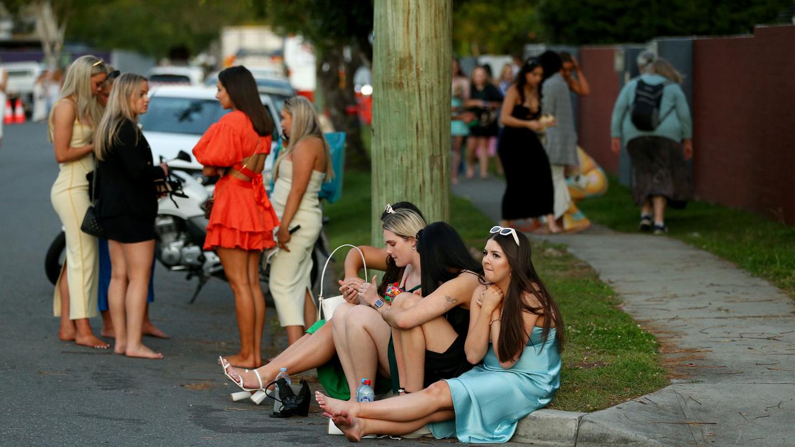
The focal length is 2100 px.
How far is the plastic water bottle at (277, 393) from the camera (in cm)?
1183.3
